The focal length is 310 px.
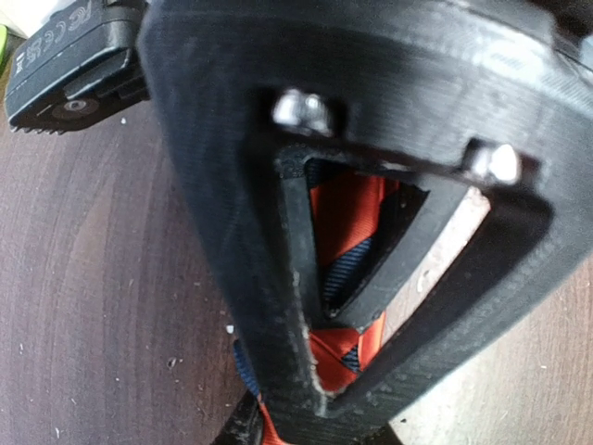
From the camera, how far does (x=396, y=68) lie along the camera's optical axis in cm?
2.7

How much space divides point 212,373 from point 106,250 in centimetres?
6.8

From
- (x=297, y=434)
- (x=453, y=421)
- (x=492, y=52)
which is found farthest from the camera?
(x=453, y=421)

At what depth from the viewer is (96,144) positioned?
0.416ft

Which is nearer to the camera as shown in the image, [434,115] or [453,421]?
[434,115]

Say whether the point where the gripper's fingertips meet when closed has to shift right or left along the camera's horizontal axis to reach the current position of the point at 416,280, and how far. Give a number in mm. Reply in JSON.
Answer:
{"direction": "right", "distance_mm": 38}

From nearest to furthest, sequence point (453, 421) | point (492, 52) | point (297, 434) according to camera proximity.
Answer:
point (492, 52), point (297, 434), point (453, 421)

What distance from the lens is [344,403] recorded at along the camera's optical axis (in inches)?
2.06

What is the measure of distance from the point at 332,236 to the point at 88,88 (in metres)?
0.079

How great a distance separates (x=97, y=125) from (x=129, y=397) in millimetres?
129

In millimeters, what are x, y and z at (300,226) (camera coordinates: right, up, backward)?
(-1, 1, -81)

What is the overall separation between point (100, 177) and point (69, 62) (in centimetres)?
8.2

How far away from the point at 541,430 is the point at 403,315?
0.283 ft

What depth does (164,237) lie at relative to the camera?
0.114 m

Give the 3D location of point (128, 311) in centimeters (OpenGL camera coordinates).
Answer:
(-7.1, -3.2, -10.9)

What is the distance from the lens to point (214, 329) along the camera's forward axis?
0.347 ft

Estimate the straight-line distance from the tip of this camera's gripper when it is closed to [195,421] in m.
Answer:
0.047

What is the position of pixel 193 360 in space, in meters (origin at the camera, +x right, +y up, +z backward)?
(-0.041, -0.047, -0.104)

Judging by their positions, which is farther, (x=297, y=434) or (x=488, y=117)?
(x=297, y=434)

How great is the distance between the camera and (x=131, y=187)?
0.120 metres

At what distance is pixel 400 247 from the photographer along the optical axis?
80 millimetres

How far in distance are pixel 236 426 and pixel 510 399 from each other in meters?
0.102

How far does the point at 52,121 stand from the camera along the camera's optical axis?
0.073 meters

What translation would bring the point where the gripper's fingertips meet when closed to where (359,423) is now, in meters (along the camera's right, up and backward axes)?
(0.010, 0.015, 0.040)

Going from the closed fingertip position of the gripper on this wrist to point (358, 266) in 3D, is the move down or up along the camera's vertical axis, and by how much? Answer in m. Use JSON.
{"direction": "up", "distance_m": 0.043}

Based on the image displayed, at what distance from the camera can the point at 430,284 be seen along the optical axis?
0.103 metres

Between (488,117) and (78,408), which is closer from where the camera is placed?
(488,117)
